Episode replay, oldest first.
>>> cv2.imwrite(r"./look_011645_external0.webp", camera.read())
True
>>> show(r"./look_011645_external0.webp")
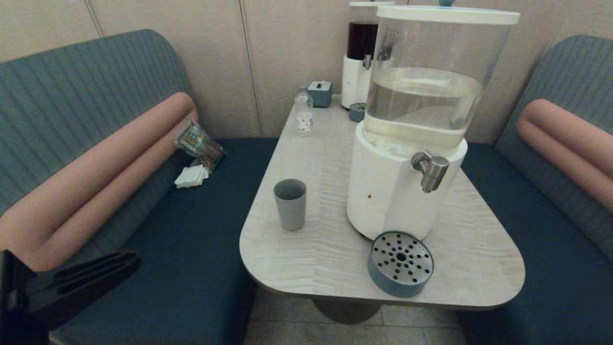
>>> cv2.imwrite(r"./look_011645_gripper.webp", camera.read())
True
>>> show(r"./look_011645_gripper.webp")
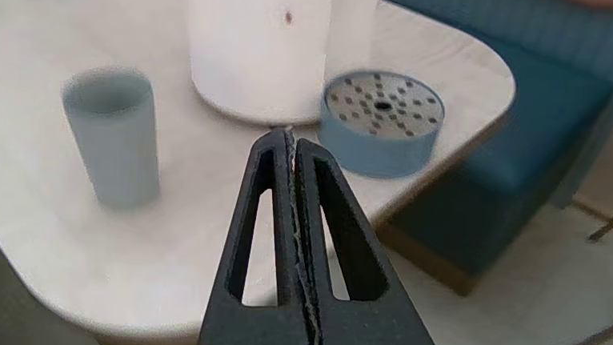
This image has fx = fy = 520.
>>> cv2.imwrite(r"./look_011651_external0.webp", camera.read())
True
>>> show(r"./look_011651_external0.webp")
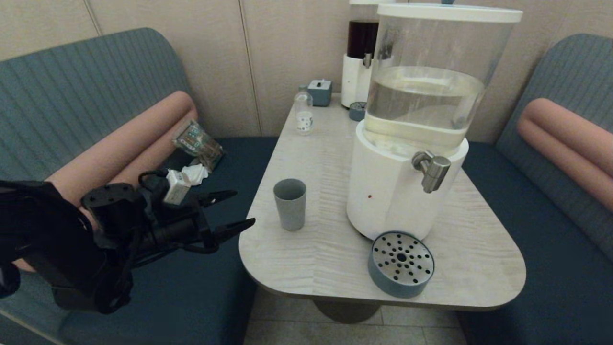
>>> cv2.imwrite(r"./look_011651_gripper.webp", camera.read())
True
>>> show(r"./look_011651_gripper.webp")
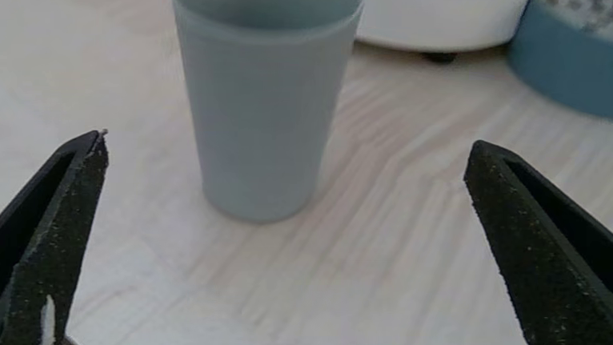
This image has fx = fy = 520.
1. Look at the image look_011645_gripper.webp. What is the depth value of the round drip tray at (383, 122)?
0.543m.
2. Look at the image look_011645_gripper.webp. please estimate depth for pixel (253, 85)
0.549m.
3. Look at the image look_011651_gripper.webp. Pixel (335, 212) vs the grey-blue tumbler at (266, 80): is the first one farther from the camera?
Yes.
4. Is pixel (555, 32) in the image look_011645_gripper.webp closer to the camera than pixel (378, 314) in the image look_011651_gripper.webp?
No.
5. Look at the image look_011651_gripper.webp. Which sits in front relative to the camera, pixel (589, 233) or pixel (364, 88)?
Pixel (589, 233).
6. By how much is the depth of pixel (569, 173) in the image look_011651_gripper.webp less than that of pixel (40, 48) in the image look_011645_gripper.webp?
0.394m.
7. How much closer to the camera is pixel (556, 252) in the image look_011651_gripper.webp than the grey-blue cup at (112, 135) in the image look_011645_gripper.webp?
0.318m.
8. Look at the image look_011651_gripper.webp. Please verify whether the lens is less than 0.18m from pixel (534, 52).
No.
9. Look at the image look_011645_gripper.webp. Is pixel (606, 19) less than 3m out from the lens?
Yes.
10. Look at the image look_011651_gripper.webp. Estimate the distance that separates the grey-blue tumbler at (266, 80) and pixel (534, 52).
0.242m.
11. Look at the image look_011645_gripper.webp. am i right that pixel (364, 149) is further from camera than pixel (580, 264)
No.
